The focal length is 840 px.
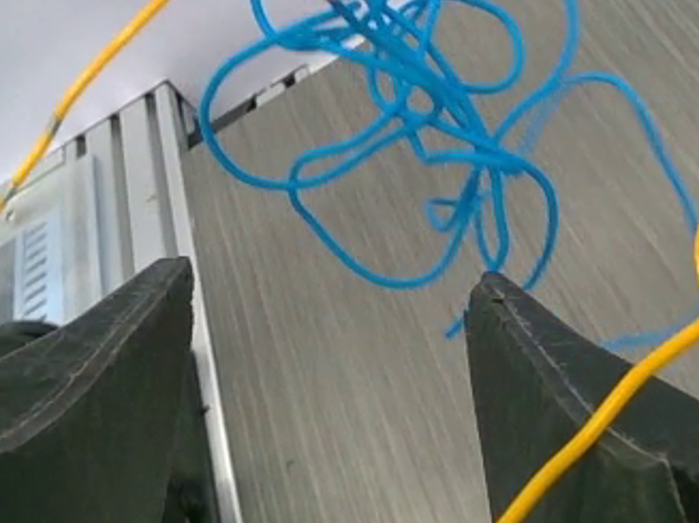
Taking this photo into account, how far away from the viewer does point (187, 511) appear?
352mm

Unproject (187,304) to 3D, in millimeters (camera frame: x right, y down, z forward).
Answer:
(-29, 7, 149)

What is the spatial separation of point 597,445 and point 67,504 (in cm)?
5.2

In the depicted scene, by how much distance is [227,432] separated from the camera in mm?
386

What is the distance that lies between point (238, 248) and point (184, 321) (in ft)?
0.97

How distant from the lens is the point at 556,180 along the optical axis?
1.204ft

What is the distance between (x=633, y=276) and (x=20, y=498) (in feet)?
0.95

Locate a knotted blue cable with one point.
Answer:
(392, 60)

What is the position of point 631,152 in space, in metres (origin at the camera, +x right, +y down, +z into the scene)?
(0.120, -0.047, 0.356)

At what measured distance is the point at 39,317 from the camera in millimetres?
489

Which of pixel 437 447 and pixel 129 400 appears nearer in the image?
pixel 129 400

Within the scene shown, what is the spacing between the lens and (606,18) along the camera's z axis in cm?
40.0

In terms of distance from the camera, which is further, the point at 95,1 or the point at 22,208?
the point at 22,208

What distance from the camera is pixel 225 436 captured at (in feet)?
1.27

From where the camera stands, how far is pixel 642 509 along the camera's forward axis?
0.217 feet

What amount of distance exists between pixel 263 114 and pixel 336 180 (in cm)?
8.5

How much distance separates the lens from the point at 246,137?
48.6cm

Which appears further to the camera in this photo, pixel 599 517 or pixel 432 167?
pixel 432 167
